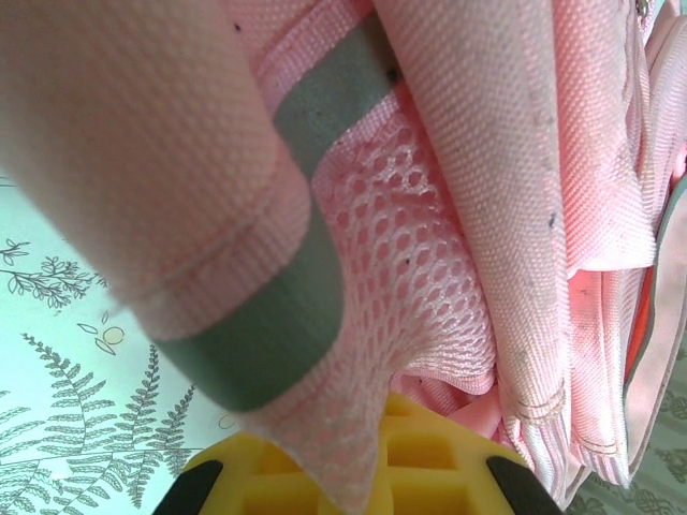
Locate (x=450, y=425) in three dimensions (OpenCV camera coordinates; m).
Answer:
(0.018, 0.029, 0.072)

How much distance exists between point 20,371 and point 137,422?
5.0 centimetres

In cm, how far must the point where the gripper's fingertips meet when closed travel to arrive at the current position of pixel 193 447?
13.9

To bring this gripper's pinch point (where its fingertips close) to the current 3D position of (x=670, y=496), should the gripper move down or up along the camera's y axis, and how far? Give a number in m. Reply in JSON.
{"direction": "down", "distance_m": 0.285}

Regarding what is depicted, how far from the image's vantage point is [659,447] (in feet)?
1.889

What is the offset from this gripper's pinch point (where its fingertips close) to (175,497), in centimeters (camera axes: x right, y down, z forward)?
(-2.4, -0.3, -3.9)

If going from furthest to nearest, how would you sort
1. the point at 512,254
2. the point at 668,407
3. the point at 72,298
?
the point at 668,407
the point at 72,298
the point at 512,254

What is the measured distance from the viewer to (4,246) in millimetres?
134

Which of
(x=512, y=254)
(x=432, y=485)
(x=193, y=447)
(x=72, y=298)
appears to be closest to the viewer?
(x=432, y=485)

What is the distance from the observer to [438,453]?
0.070m

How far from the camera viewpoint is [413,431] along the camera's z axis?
0.071 m

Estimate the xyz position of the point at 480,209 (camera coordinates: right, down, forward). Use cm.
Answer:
(2.4, -0.9, 7.6)

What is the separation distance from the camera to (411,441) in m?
0.070

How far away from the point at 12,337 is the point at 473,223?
156 millimetres

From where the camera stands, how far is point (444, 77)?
0.211 feet

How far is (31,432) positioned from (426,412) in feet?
0.509

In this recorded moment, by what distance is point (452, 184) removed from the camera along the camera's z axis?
0.075 m

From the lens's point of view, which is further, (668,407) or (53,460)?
(668,407)

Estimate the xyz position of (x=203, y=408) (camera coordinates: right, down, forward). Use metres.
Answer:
(-0.067, 0.070, 0.194)

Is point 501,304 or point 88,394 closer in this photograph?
point 501,304

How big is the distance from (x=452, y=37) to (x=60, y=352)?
0.542ft

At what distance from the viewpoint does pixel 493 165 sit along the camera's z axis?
7.1 cm

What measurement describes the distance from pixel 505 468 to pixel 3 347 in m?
0.161

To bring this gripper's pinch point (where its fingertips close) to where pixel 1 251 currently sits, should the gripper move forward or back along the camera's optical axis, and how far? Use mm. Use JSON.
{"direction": "forward", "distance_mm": 40}

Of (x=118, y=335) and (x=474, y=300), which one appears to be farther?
(x=118, y=335)

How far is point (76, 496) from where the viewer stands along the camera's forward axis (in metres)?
0.168

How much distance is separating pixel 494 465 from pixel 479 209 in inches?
1.66
